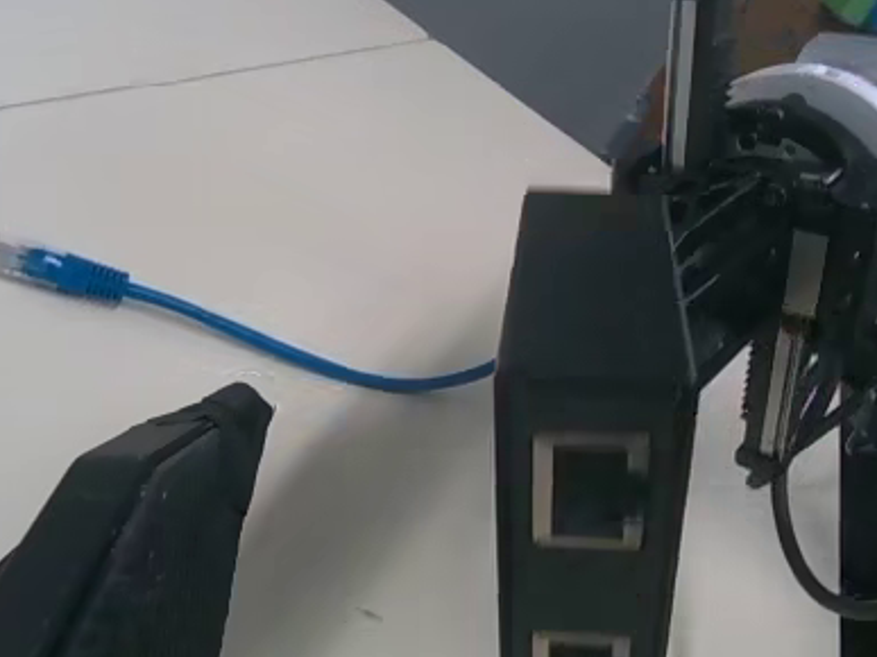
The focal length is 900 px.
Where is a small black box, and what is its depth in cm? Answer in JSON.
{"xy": [594, 361], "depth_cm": 9.2}
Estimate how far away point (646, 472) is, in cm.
9.3
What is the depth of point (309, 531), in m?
0.247
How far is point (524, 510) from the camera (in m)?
0.096
